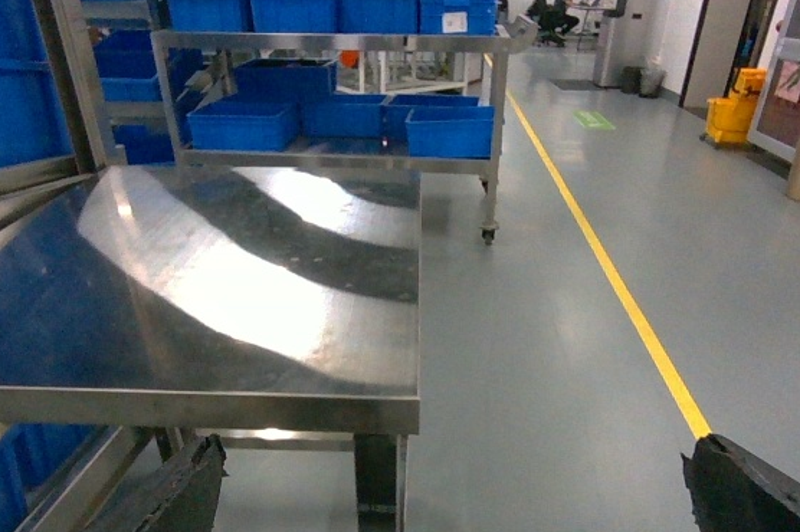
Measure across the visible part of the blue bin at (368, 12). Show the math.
True size: about 32.1 cm
Endpoints: (340, 11), (418, 14)
Size in the image = sqrt((418 - 340)^2 + (14 - 11)^2) = 78 px
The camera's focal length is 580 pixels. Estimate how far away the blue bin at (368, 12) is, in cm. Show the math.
Distance = focal length * true size / size in the image = 580 * 32.1 / 78 = 238.7 cm
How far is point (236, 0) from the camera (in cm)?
233.3
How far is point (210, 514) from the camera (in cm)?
9.6
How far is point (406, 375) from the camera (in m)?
0.472
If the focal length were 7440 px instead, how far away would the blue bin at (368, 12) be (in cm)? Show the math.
Distance = focal length * true size / size in the image = 7440 * 32.1 / 78 = 3061.8 cm
